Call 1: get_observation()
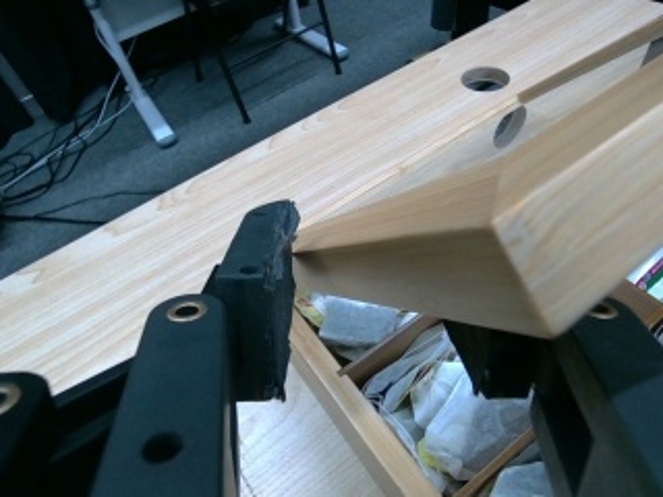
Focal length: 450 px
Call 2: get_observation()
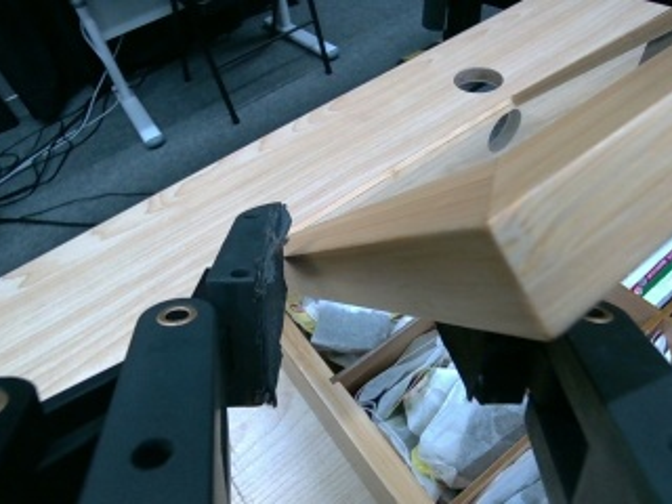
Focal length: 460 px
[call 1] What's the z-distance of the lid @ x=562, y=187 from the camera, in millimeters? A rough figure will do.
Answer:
I'd estimate 52 mm.
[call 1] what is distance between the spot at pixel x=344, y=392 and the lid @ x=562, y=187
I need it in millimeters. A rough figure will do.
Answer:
Around 168 mm.
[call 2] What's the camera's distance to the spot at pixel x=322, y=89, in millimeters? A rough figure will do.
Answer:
That's 1738 mm.
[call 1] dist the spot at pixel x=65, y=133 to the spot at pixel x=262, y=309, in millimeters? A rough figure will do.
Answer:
It's about 2103 mm.
